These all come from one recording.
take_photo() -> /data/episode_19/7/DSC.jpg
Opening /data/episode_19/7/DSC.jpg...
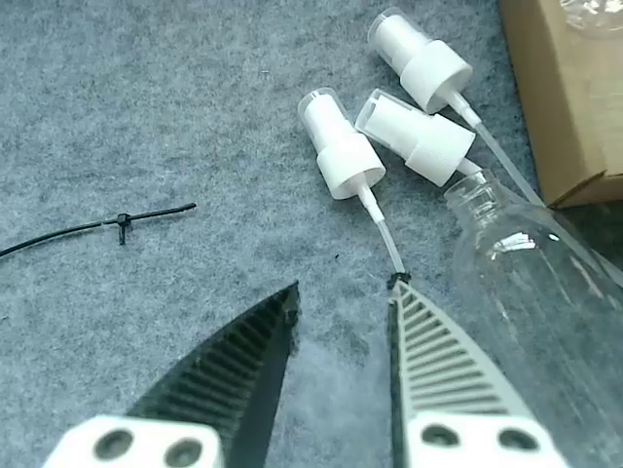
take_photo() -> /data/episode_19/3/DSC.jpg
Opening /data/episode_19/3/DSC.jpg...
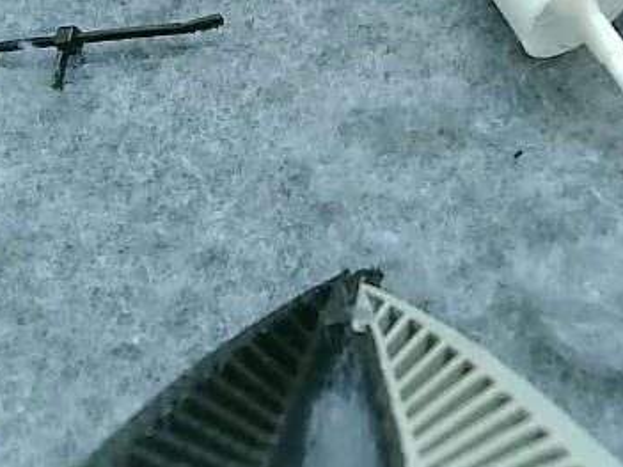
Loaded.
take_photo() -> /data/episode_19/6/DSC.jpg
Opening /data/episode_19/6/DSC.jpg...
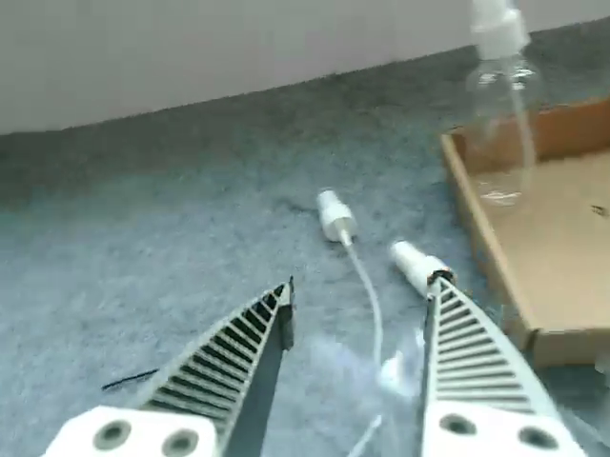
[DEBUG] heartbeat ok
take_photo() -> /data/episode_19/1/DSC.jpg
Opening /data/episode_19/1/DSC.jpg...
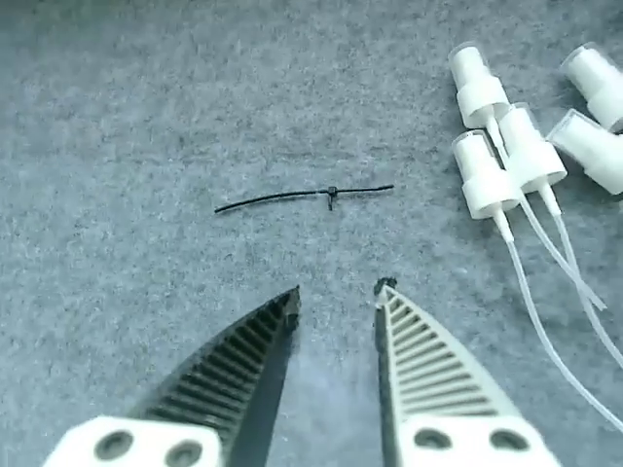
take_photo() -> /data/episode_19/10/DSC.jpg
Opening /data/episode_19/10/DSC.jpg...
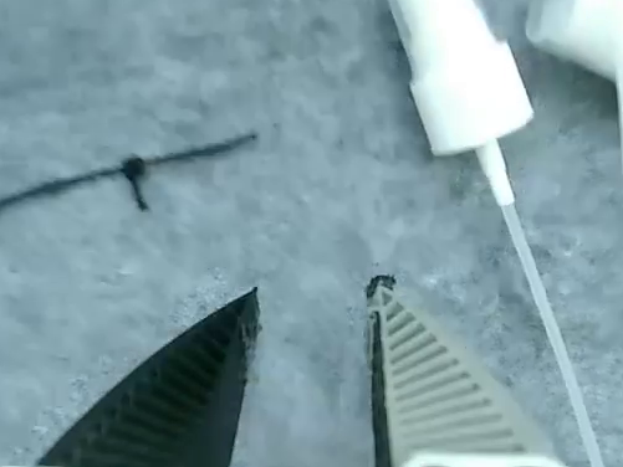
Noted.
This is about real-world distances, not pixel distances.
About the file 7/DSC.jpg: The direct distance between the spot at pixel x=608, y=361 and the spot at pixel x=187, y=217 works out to 16.9 centimetres.
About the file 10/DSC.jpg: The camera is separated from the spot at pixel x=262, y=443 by 18.1 centimetres.
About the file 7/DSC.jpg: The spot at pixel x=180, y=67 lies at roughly 20.9 centimetres from the camera.
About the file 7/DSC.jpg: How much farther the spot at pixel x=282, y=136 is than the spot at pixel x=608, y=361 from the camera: 4.7 centimetres.
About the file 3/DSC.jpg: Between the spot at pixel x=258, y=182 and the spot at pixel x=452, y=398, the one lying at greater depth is the spot at pixel x=258, y=182.
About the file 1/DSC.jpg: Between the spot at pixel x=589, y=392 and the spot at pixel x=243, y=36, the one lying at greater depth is the spot at pixel x=243, y=36.
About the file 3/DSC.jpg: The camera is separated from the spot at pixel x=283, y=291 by 15.0 centimetres.
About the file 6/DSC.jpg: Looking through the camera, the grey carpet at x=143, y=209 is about 39.1 centimetres away.
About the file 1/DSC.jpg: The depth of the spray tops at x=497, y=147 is 21.8 centimetres.
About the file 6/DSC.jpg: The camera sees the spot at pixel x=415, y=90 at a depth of 40.6 centimetres.
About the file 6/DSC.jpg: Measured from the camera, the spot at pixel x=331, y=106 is 42.4 centimetres away.
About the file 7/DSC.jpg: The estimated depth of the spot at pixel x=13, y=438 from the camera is 19.5 centimetres.
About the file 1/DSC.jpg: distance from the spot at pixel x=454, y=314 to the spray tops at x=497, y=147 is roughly 8.5 centimetres
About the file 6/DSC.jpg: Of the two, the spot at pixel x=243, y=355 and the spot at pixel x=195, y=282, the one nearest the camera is the spot at pixel x=243, y=355.
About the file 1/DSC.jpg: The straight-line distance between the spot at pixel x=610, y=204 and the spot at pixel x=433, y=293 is 9.2 centimetres.
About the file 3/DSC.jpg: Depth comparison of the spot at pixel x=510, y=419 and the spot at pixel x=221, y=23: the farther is the spot at pixel x=221, y=23.
